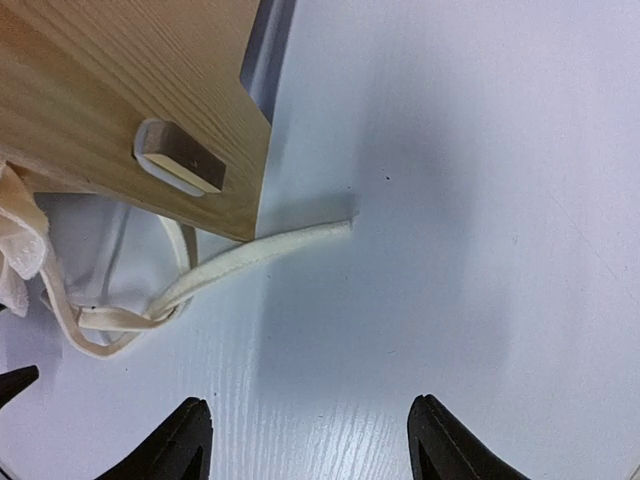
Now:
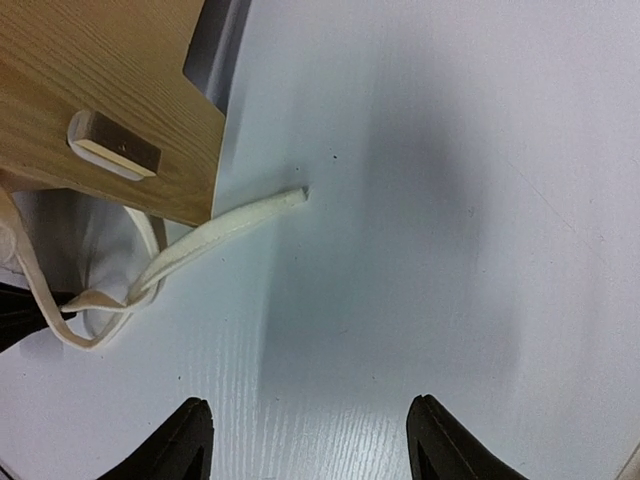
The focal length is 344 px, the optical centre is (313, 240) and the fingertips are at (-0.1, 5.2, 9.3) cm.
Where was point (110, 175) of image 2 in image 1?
[173, 191]
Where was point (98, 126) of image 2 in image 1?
[173, 139]
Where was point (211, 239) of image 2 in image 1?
[248, 261]
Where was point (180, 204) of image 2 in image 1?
[231, 219]
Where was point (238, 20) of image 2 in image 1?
[282, 20]
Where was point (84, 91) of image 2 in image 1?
[152, 97]
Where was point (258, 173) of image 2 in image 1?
[307, 191]
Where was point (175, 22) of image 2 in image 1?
[235, 24]
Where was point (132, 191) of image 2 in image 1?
[192, 208]
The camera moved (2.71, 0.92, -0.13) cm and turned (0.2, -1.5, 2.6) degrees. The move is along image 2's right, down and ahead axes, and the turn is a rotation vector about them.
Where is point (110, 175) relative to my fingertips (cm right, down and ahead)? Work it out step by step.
In image 1: (173, 191)
Lens distortion: too large to triangulate
Estimated depth ~ 10.0 cm
Right of the camera ~ -6.8 cm
Down from the camera ~ -2.2 cm
From the fingertips = (right, down, depth) - fingertips = (-6.8, -2.2, 10.0) - (-0.1, 5.2, 9.3) = (-6.7, -7.4, 0.7) cm
Between the fingers? no
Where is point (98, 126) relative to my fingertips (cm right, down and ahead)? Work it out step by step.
In image 1: (173, 139)
Lens distortion: too large to triangulate
Estimated depth ~ 8.5 cm
Right of the camera ~ -6.4 cm
Down from the camera ~ -3.4 cm
From the fingertips = (right, down, depth) - fingertips = (-6.4, -3.4, 8.5) - (-0.1, 5.2, 9.3) = (-6.3, -8.6, -0.8) cm
Between the fingers? no
